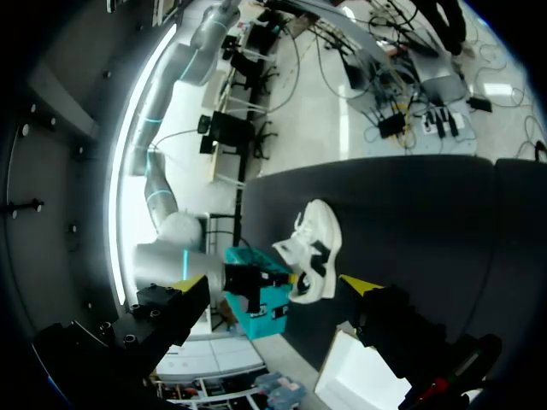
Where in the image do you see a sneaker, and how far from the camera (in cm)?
316,243, 46.5 cm
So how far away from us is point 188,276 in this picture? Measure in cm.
28.7 cm
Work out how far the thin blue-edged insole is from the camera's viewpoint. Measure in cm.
Can't see any thin blue-edged insole
